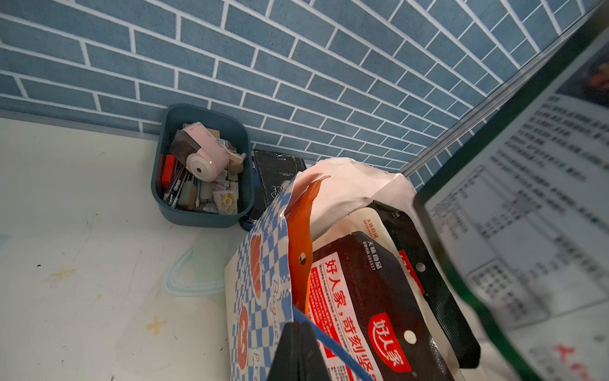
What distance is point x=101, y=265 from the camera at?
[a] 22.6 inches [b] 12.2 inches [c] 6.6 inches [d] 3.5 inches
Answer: b
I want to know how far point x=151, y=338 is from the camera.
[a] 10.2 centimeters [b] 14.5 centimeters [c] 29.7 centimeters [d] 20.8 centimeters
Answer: c
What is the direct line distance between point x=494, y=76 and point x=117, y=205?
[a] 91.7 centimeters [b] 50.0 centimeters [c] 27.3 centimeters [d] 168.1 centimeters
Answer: a
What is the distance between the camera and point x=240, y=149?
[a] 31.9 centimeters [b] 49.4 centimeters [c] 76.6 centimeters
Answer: b
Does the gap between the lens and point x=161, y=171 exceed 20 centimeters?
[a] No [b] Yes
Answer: b
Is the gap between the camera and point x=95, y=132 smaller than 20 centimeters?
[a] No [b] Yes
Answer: a
